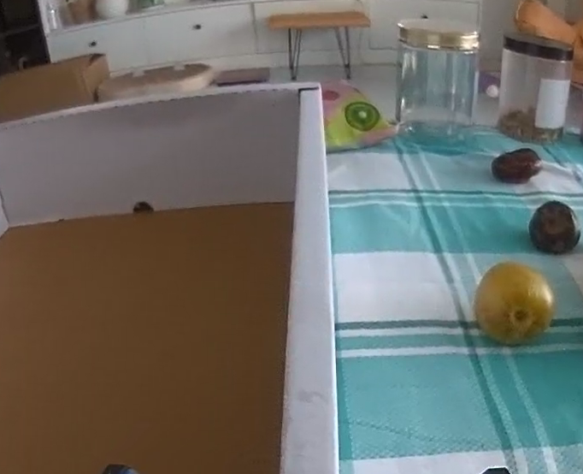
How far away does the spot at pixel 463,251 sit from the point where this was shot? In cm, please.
37.8 cm

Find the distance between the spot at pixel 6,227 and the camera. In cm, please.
43.1 cm

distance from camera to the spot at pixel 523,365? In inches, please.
11.0 in

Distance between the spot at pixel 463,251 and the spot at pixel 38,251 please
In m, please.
0.331 m

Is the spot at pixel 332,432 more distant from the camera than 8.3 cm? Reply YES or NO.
YES

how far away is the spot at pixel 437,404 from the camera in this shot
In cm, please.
26.0 cm

